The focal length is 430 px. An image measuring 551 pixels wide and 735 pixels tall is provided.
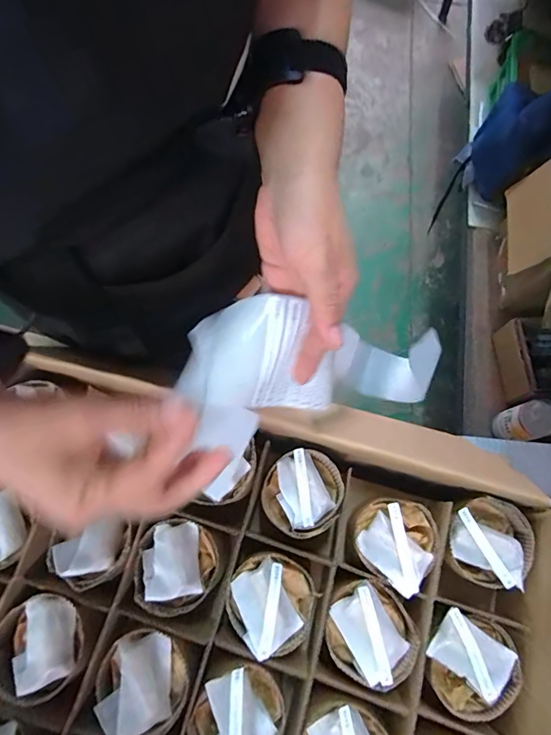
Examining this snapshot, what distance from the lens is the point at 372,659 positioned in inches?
15.51

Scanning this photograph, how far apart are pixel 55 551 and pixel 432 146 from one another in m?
1.561

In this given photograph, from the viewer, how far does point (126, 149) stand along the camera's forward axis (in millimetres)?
242

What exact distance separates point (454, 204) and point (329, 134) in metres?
1.261

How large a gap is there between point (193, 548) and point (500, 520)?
31.6 centimetres

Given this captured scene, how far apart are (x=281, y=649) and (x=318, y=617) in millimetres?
42

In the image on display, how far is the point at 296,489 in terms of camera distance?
439mm

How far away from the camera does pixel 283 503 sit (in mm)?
433

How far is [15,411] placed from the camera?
9.15 inches

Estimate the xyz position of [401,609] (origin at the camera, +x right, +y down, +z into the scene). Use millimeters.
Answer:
(121, 231, 416)

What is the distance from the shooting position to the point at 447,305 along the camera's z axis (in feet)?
4.095

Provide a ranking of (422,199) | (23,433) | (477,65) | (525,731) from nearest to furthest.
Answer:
(23,433), (525,731), (477,65), (422,199)

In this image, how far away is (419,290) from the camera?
4.313ft

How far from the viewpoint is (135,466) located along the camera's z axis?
244mm

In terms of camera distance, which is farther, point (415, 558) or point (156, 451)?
point (415, 558)

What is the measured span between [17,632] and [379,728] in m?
0.335

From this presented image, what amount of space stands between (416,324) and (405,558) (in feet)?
3.158

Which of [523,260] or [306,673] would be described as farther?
[523,260]

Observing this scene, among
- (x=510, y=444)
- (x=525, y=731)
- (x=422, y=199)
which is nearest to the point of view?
(x=525, y=731)

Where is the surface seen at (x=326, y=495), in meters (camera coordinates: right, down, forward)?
(0.052, 0.128, 0.438)

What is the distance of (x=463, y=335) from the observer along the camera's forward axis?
2.987 feet

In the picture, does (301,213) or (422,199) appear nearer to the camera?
(301,213)

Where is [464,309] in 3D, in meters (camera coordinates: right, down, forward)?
(0.411, -0.126, 0.917)
